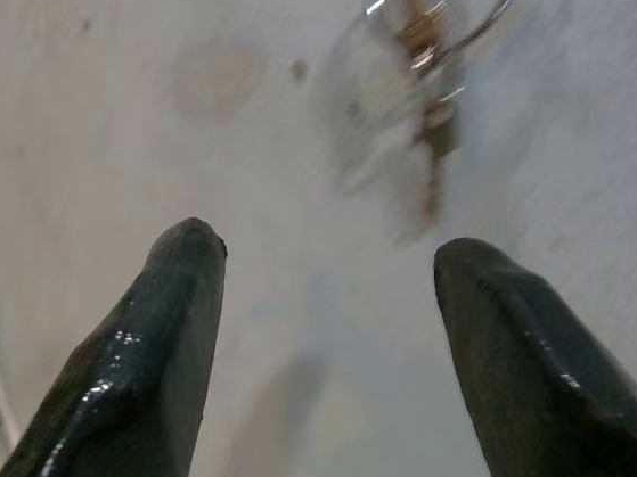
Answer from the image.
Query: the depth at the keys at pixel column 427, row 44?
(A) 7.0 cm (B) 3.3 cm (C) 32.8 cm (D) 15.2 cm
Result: D
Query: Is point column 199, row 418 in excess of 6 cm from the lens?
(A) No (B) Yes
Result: B
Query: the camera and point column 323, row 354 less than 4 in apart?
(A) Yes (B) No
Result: B
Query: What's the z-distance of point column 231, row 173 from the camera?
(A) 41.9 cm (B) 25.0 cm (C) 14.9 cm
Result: B
